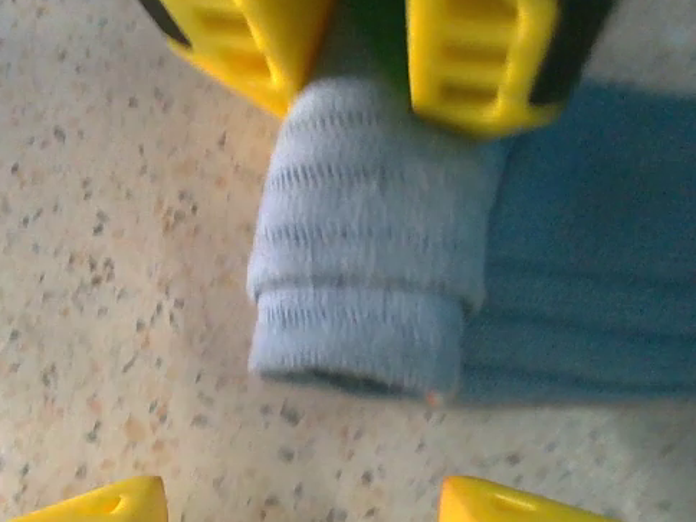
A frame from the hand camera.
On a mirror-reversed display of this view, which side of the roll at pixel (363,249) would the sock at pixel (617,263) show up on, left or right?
left
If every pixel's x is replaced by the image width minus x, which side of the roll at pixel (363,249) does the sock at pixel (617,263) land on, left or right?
left
